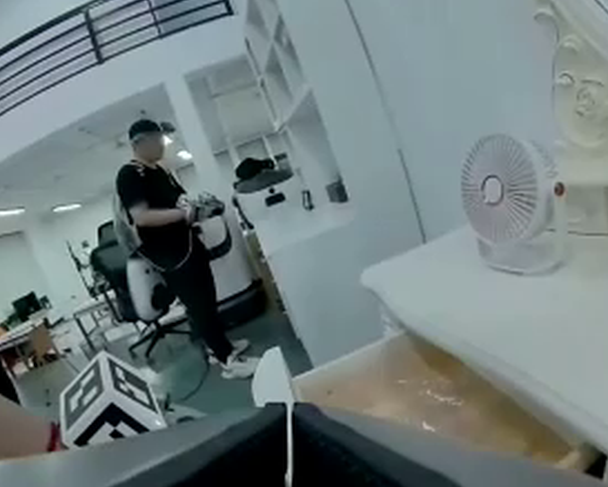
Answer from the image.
[INFO] nearer item, the drawer seen at (450,392) vs pixel (272,307): The drawer seen at (450,392)
[INFO] nearer item, pixel (426,263) vs pixel (116,101): Pixel (426,263)
[INFO] nearer item, pixel (377,27) vs pixel (359,267): Pixel (377,27)
[INFO] nearer item, pixel (486,25) vs pixel (281,78): Pixel (486,25)
[INFO] est. distance the drawer seen at (450,392) to pixel (272,307): 2327 mm
[INFO] pixel (426,263) → pixel (116,101) length: 3518 mm
